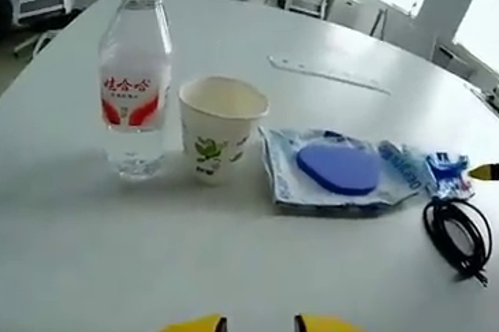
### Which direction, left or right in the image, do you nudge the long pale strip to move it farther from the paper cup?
right

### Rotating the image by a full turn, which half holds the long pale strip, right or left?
right

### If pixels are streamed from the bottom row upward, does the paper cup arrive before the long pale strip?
yes

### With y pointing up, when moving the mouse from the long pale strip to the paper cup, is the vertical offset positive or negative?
negative

